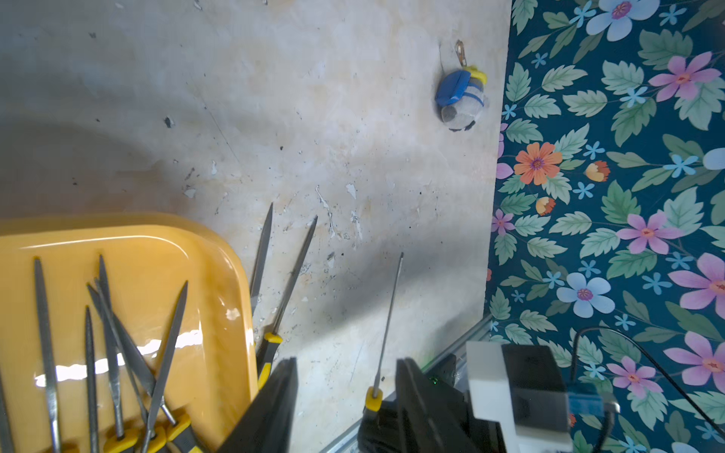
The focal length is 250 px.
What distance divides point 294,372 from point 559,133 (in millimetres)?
694

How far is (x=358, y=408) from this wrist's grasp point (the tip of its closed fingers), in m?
0.310

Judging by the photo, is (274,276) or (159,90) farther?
(274,276)

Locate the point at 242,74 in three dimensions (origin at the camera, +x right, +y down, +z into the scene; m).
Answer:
(-0.091, -0.117, 0.207)

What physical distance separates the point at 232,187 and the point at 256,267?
0.070 metres

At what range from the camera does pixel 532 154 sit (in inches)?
22.97

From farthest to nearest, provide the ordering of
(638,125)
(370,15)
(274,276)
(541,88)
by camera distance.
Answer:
1. (541,88)
2. (638,125)
3. (370,15)
4. (274,276)

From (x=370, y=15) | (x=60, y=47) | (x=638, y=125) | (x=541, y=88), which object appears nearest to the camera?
(x=60, y=47)

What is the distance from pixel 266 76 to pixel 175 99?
7.5 centimetres

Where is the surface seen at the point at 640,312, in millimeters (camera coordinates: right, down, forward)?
(548, 151, 481)

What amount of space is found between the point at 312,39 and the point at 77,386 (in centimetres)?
31.0

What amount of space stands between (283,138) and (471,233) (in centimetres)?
45.2

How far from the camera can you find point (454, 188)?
1.522 feet

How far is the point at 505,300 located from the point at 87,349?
29.66 inches

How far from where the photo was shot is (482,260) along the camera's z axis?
59.5cm

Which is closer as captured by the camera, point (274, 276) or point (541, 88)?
point (274, 276)

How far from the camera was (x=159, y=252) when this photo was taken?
18.1 cm

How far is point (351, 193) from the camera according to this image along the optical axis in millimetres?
299

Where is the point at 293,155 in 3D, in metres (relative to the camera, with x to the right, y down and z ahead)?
(-0.058, -0.065, 0.245)

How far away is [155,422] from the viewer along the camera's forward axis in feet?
0.601

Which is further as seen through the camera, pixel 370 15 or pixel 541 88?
pixel 541 88

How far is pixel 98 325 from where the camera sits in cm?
16.3

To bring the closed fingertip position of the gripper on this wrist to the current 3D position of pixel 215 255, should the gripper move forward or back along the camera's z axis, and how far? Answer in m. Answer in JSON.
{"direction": "forward", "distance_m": 0.057}

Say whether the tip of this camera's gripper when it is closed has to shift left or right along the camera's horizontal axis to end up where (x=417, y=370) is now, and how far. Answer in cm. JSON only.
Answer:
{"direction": "right", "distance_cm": 2.3}

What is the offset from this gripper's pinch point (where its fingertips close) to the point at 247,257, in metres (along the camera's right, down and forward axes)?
(-0.094, -0.025, 0.130)

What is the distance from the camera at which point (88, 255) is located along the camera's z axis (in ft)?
0.514

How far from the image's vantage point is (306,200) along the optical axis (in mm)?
259
